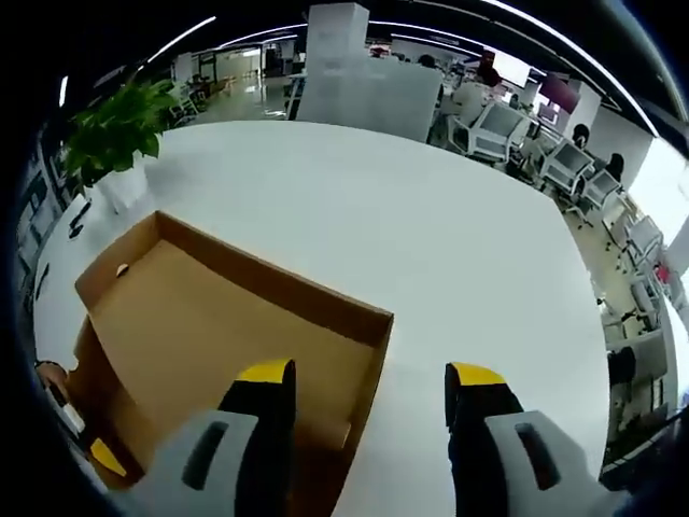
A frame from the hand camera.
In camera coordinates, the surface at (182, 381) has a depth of 0.116 m.
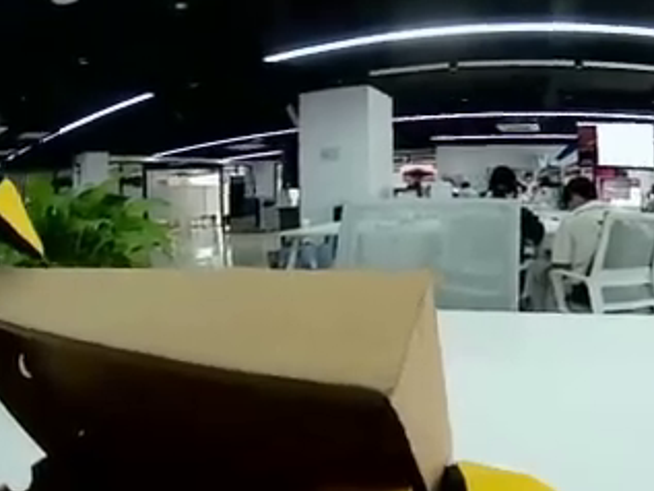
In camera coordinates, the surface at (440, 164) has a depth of 4.850 m.
